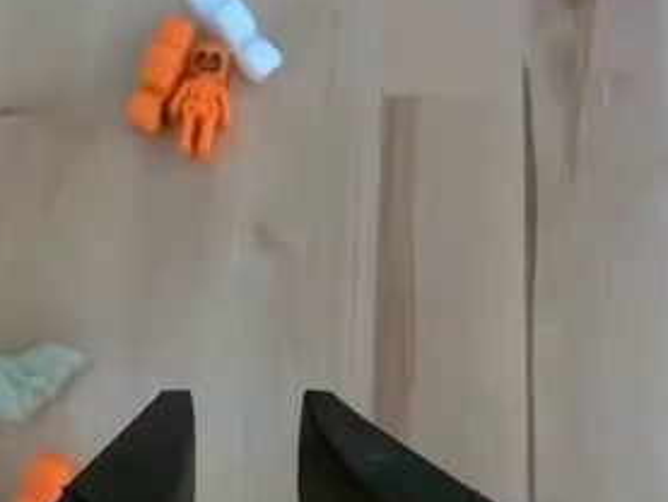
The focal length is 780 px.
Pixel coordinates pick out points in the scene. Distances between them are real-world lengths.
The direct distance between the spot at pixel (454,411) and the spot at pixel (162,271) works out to 94 mm.
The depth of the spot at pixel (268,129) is 248 mm.
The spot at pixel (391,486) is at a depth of 79 mm.
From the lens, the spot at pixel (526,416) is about 234 mm away.
